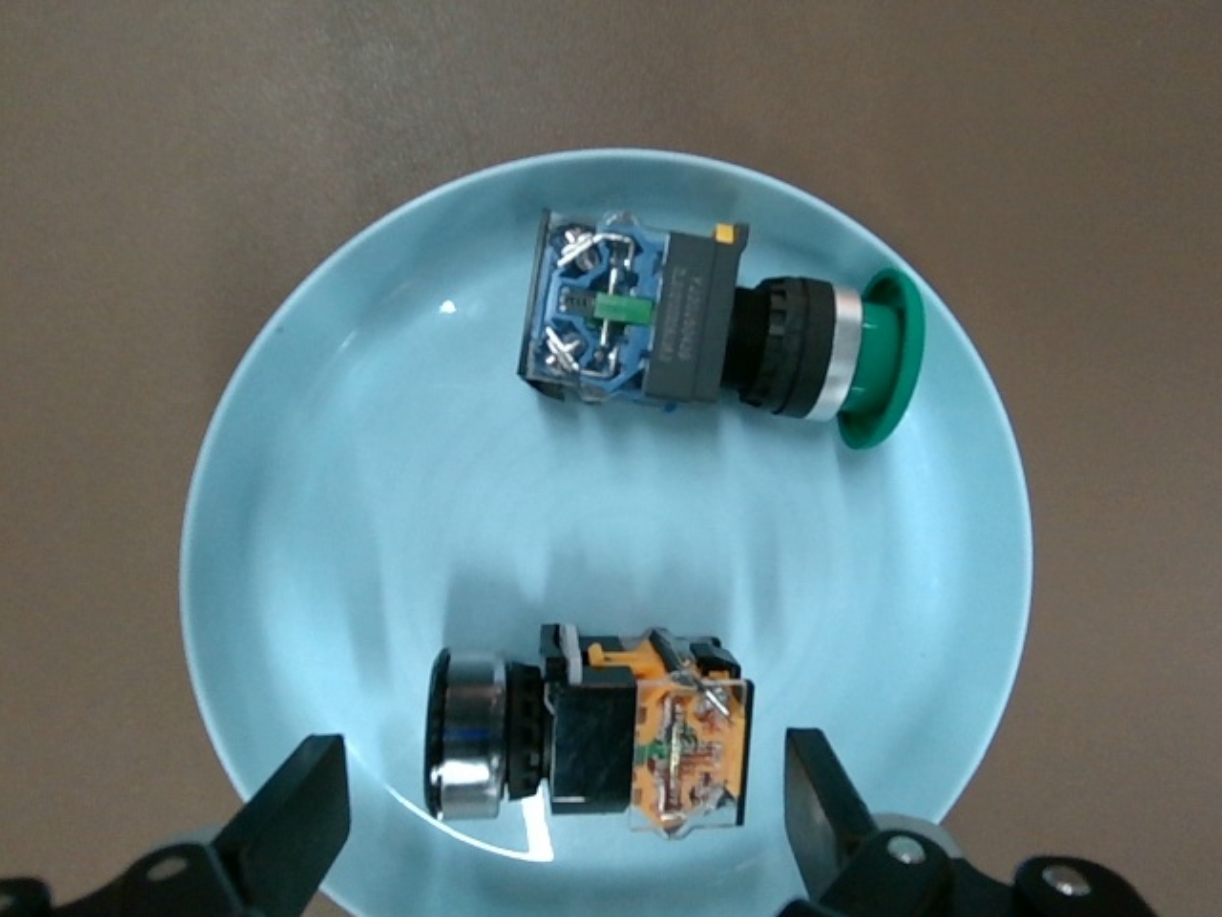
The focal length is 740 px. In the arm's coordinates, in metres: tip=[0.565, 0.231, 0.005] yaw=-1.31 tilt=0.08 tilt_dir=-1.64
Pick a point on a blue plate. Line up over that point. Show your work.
Blue plate: at (396, 507)
Going straight down, the gripper lands at: (571, 746)
Gap right in the picture ≈ -0.038 m
Gap up in the picture ≈ 0.054 m
Picture right, in the arm's axes = (cos(yaw), sin(yaw)) = (cos(-1.31), sin(-1.31)) = (0.258, -0.966)
Picture up, in the arm's axes = (-sin(yaw), cos(yaw)) = (0.966, 0.258)
Move = gap right · picture right + gap up · picture up = -0.038 · (0.258, -0.966) + 0.054 · (0.966, 0.258) = (0.042, 0.051) m
New position = tip + move = (0.565, 0.231) + (0.042, 0.051) = (0.607, 0.282) m
Length of the move = √(0.042² + 0.051²) = 0.066 m
Lined up before moving (within 0.02 m)? 0.066 ≥ 0.02, so no
